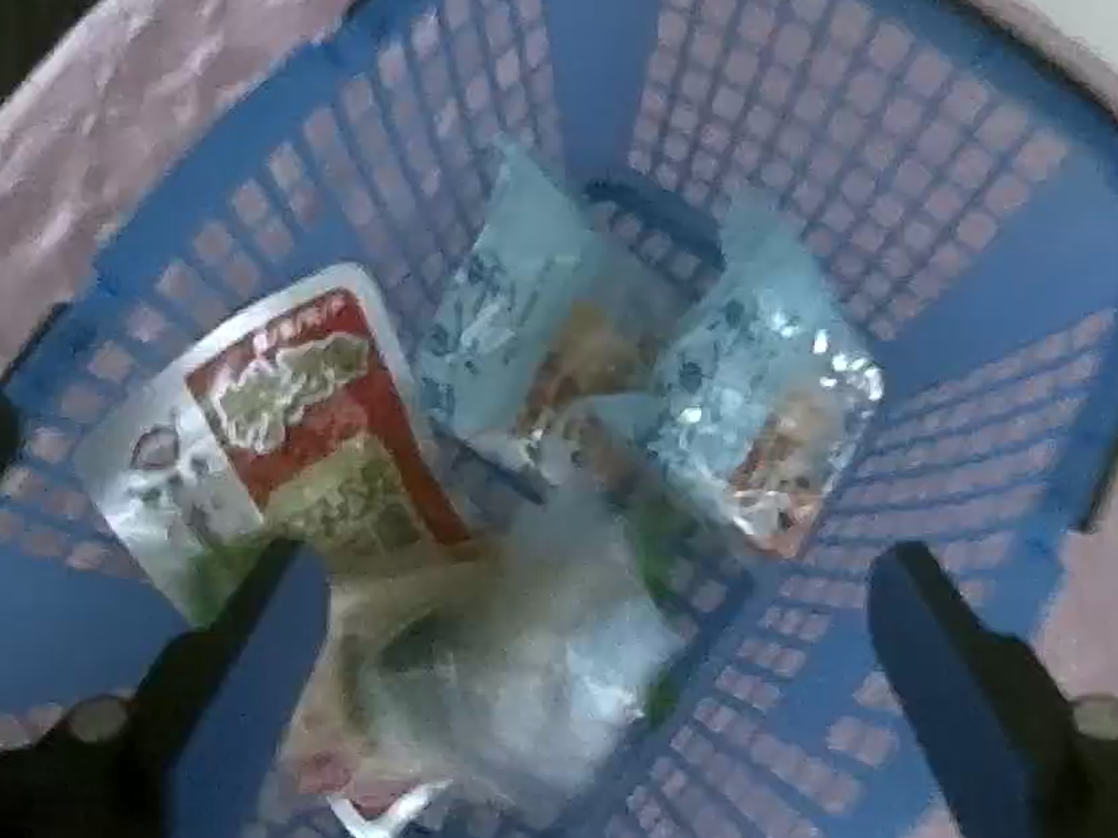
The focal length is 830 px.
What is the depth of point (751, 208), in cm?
23.6
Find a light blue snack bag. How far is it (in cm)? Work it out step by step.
Location: (769, 389)
Opposite edges: (705, 514), (821, 271)
Apparent size = sqrt((821 - 705)**2 + (514 - 271)**2) = 269 px
True size ~ 7.5 cm
Depth = focal length * true size / apparent size = 830 * 7.5 / 269 = 23.1 cm
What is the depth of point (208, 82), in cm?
30.5
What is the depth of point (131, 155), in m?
0.29
